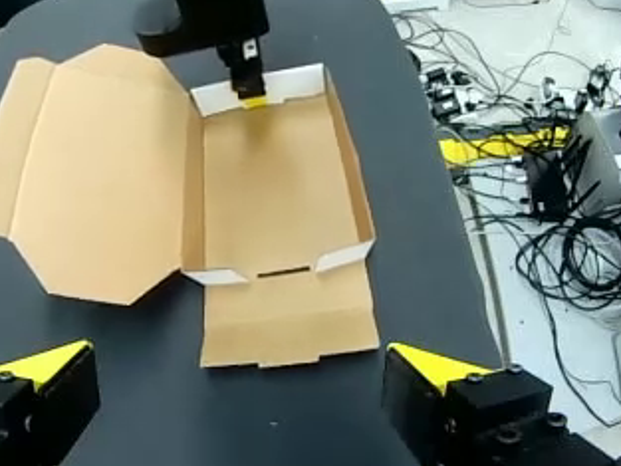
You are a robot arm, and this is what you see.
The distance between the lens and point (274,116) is 41.8 cm.
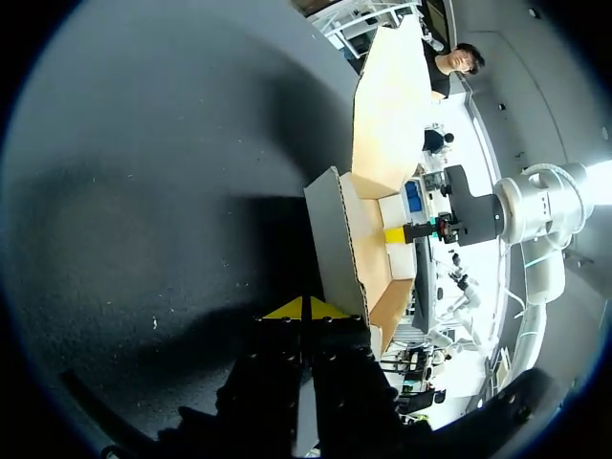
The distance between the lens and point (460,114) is 323.5 cm.
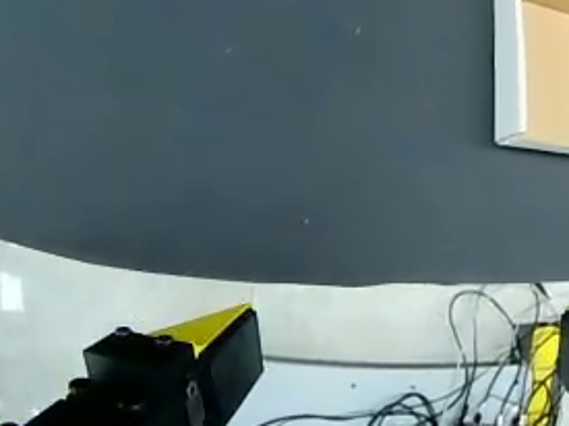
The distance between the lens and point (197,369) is 8.8 cm.
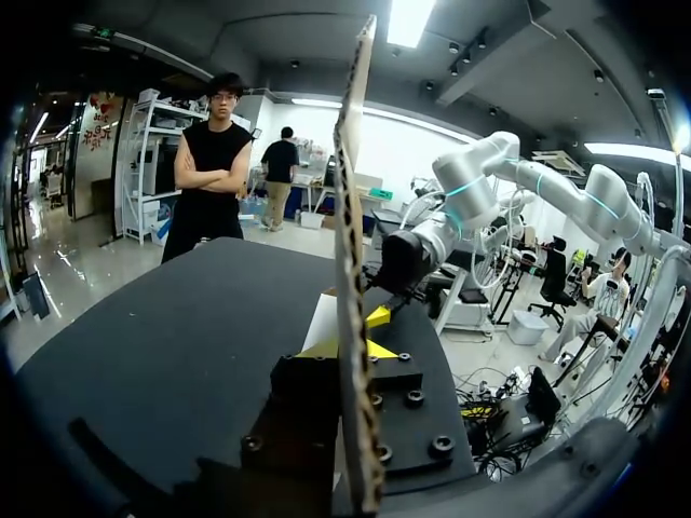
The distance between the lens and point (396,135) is 433.0 cm.
